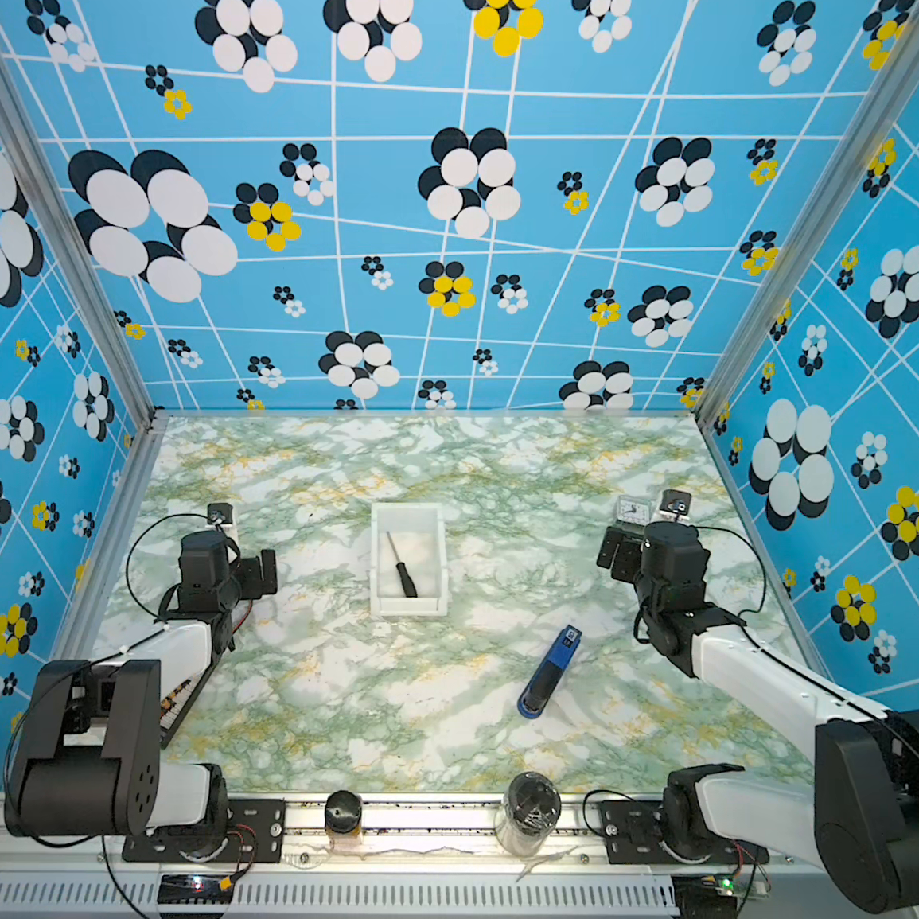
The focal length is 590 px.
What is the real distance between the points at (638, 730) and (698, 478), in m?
0.511
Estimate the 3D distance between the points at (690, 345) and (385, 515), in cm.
68.3
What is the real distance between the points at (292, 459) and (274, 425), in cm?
11.2
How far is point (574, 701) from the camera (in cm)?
85.7
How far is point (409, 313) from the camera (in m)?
1.094
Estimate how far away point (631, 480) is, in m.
1.116
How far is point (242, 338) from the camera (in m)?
1.134
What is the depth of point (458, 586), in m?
0.974
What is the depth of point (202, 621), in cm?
66.7
